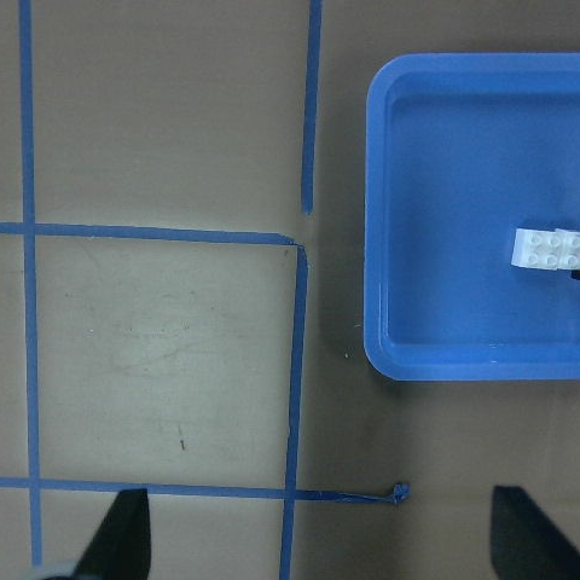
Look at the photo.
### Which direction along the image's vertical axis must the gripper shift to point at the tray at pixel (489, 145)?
up

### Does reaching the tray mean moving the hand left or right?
right

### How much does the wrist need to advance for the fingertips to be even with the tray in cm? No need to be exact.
34 centimetres

